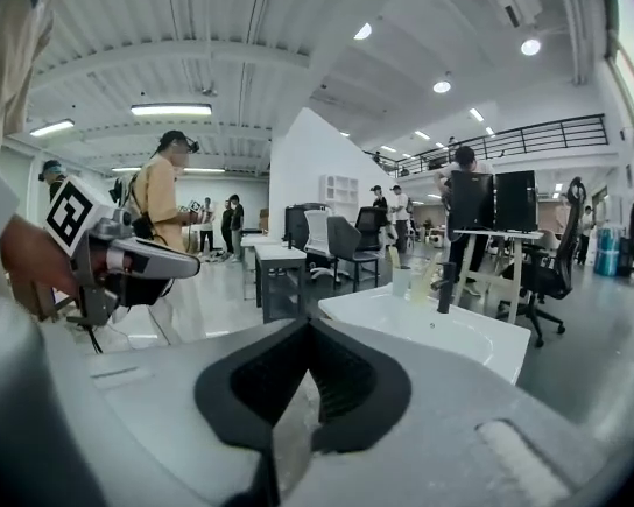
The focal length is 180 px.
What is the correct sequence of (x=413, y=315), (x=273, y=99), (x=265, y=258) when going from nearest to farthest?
(x=413, y=315) → (x=265, y=258) → (x=273, y=99)

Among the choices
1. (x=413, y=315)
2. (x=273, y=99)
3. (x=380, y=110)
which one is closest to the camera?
(x=413, y=315)

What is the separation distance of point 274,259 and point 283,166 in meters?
2.266

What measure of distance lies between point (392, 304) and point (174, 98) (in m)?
3.403

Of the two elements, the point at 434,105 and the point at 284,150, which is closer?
the point at 284,150

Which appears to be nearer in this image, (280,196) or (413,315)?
(413,315)

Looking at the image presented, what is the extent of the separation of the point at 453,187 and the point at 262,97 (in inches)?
100.96

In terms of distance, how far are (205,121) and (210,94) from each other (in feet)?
4.212

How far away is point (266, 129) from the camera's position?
2.721m

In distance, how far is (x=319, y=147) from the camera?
3.307 meters

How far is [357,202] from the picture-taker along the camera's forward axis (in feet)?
12.941

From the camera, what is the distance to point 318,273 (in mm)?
2117

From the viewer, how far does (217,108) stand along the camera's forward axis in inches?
75.36

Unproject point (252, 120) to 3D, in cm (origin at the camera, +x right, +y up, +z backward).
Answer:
(-108.4, 228.0, -239.8)

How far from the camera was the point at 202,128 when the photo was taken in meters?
2.314

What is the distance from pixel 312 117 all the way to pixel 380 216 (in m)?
2.781

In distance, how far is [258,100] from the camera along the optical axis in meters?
1.909

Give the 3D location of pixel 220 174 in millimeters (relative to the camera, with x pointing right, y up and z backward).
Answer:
(-2693, 2220, -4196)

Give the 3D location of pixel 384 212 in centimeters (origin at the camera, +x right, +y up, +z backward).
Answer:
(85.6, 50.8, -212.2)

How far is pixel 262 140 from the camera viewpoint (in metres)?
2.893

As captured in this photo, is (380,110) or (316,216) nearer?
(316,216)

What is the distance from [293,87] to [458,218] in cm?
222.3

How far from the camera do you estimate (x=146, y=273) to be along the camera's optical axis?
0.136 metres
